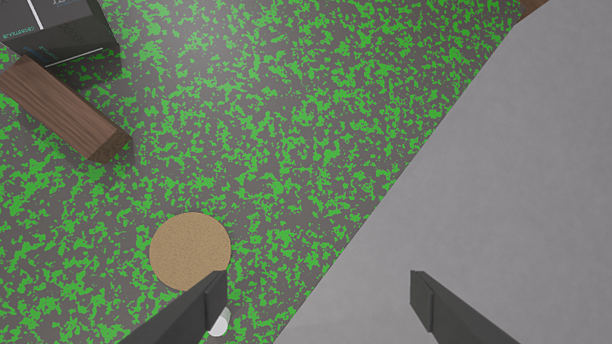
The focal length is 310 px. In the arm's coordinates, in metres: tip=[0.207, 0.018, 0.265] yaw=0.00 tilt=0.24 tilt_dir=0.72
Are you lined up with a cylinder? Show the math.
Cylinder: at (221, 323)
Where the gripper would land: (279, 233)
Gap right in the picture ≈ -0.070 m
Gap up in the picture ≈ -0.103 m
Picture right, in the arm's axes = (cos(yaw), sin(yaw)) = (cos(0.00), sin(0.00)) = (1.000, 0.000)
Picture up, in the arm's axes = (-sin(yaw), cos(yaw)) = (0.000, 1.000)
Move = gap right * picture right + gap up * picture up = -0.070 * (1.000, 0.000) + (-0.103) * (0.000, 1.000) = (-0.070, -0.103) m
New position = tip + move = (0.207, 0.018) + (-0.070, -0.103) = (0.137, -0.085) m
Length of the move = sqrt((-0.070)^2 + (-0.103)^2) = 0.125 m
Lined up (within 0.02 m)? 0.125 >= 0.02, so no
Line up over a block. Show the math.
Block: at (62, 110)
Where the gripper would land: (279, 233)
Gap right in the picture ≈ -0.249 m
Gap up in the picture ≈ 0.143 m
Picture right, in the arm's axes = (cos(yaw), sin(yaw)) = (cos(0.00), sin(0.00)) = (1.000, 0.000)
Picture up, in the arm's axes = (-sin(yaw), cos(yaw)) = (0.000, 1.000)
Move = gap right * picture right + gap up * picture up = -0.249 * (1.000, 0.000) + 0.143 * (0.000, 1.000) = (-0.249, 0.143) m
New position = tip + move = (0.207, 0.018) + (-0.249, 0.143) = (-0.042, 0.161) m
Length of the move = sqrt((-0.249)^2 + 0.143^2) = 0.287 m
Already lined up (within 0.02 m)? 0.287 >= 0.02, so no
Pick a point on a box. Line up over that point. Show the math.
Box: at (52, 29)
Where the gripper would land: (279, 233)
Gap right in the picture ≈ -0.253 m
Gap up in the picture ≈ 0.227 m
Picture right, in the arm's axes = (cos(yaw), sin(yaw)) = (cos(0.00), sin(0.00)) = (1.000, 0.000)
Picture up, in the arm's axes = (-sin(yaw), cos(yaw)) = (0.000, 1.000)
Move = gap right * picture right + gap up * picture up = -0.253 * (1.000, 0.000) + 0.227 * (0.000, 1.000) = (-0.253, 0.227) m
New position = tip + move = (0.207, 0.018) + (-0.253, 0.227) = (-0.046, 0.245) m
Length of the move = sqrt((-0.253)^2 + 0.227^2) = 0.340 m
Already lined up (within 0.02 m)? 0.340 >= 0.02, so no
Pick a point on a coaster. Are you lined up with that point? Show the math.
Coaster: at (189, 249)
Where the gripper would land: (279, 233)
Gap right in the picture ≈ -0.116 m
Gap up in the picture ≈ -0.020 m
Picture right, in the arm's axes = (cos(yaw), sin(yaw)) = (cos(0.00), sin(0.00)) = (1.000, 0.000)
Picture up, in the arm's axes = (-sin(yaw), cos(yaw)) = (0.000, 1.000)
Move = gap right * picture right + gap up * picture up = -0.116 * (1.000, 0.000) + (-0.020) * (0.000, 1.000) = (-0.116, -0.020) m
New position = tip + move = (0.207, 0.018) + (-0.116, -0.020) = (0.091, -0.002) m
Length of the move = sqrt((-0.116)^2 + (-0.020)^2) = 0.118 m
Lined up (within 0.02 m)? 0.118 >= 0.02, so no
